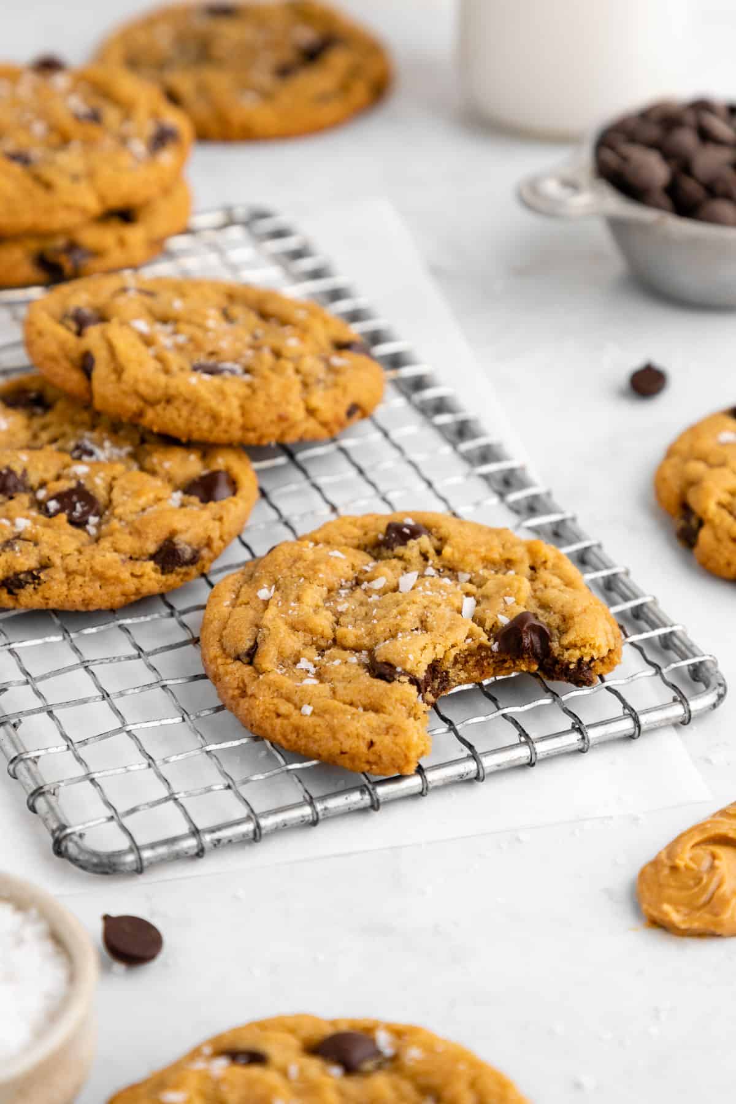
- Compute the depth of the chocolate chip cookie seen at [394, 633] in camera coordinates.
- 16 inches
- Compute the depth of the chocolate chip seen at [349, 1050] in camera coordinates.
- 14 inches
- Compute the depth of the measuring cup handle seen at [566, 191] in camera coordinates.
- 22 inches
